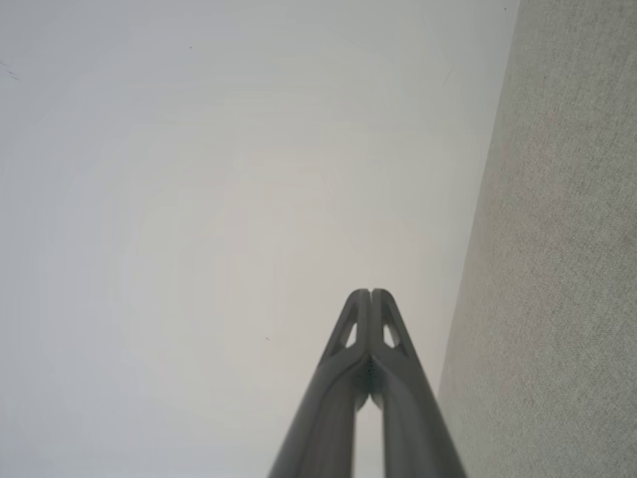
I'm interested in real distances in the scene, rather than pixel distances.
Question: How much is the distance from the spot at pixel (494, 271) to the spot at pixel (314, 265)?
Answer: Roughly 0.340 metres in a straight line.

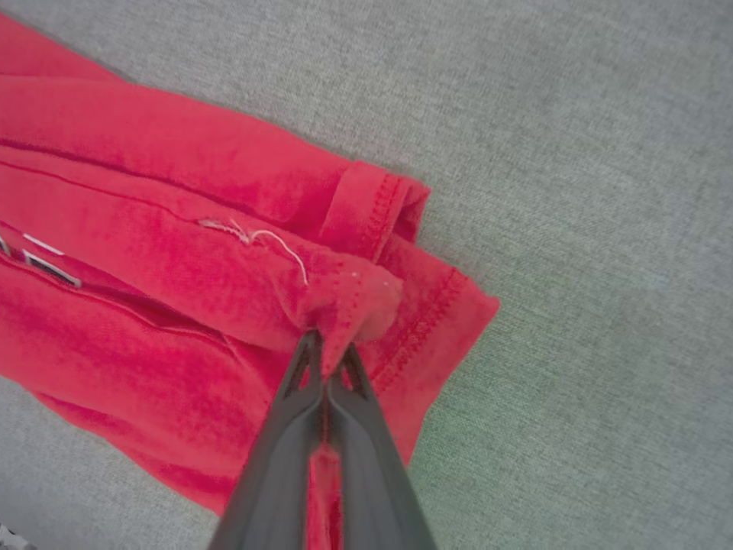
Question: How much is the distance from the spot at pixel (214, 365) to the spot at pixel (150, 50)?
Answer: Roughly 0.120 metres in a straight line.

